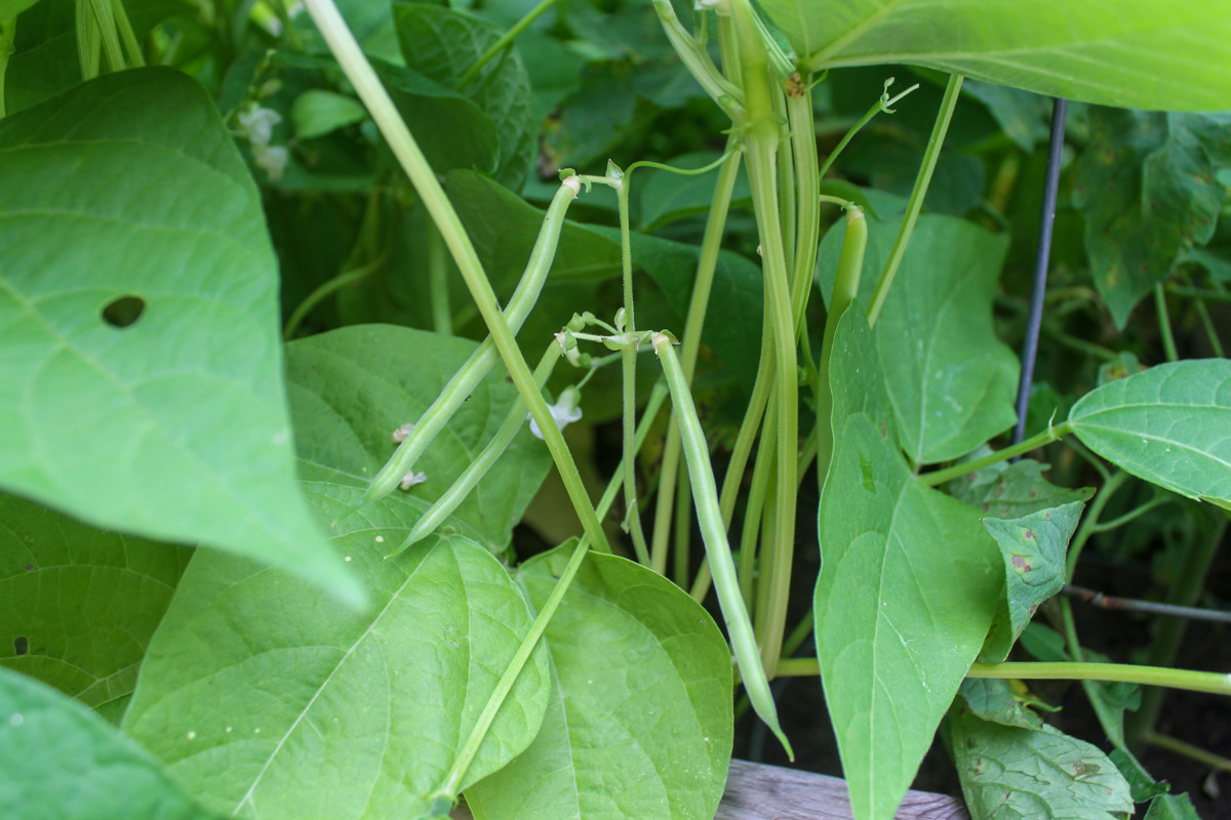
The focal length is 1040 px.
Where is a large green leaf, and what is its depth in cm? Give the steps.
Pixel: (395, 396)
Opposite edges: (287, 352), (533, 492)
Span in the image = sqrt((533 - 287)^2 + (492 - 352)^2) = 283 px
True span: about 9.0 cm
Distance = focal length * true span / span in the image = 1040 * 9.0 / 283 = 33.1 cm
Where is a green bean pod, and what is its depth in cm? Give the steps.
Pixel: (716, 540)
Opposite edges: (661, 333), (790, 757)
Span in the image = sqrt((790 - 661)^2 + (757 - 333)^2) = 443 px
True span: about 11.4 cm
Distance = focal length * true span / span in the image = 1040 * 11.4 / 443 = 26.8 cm
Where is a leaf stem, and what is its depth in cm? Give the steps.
Pixel: (693, 344)
Opposite edges: (652, 562), (730, 141)
Span in the image = sqrt((730 - 652)^2 + (562 - 141)^2) = 428 px
True span: about 13.1 cm
Distance = focal length * true span / span in the image = 1040 * 13.1 / 428 = 31.8 cm
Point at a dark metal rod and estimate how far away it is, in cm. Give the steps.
Pixel: (1040, 262)
Opposite edges: (1016, 442), (1063, 99)
Span in the image = sqrt((1063 - 1016)^2 + (442 - 99)^2) = 346 px
True span: about 11.8 cm
Distance = focal length * true span / span in the image = 1040 * 11.8 / 346 = 35.5 cm
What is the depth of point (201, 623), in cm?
25.8
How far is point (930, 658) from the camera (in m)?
0.271
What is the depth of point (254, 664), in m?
0.260
